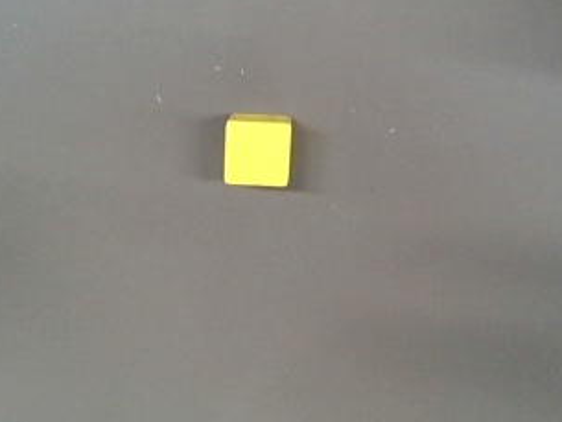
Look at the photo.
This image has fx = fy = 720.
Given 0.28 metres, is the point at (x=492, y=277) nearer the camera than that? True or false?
False
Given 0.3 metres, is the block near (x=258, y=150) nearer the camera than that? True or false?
False
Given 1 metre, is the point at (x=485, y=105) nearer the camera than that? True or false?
True
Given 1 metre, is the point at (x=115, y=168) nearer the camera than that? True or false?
True
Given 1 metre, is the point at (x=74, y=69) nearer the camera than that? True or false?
True
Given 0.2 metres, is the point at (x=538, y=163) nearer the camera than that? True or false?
False
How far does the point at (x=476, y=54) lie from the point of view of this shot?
0.568 metres.
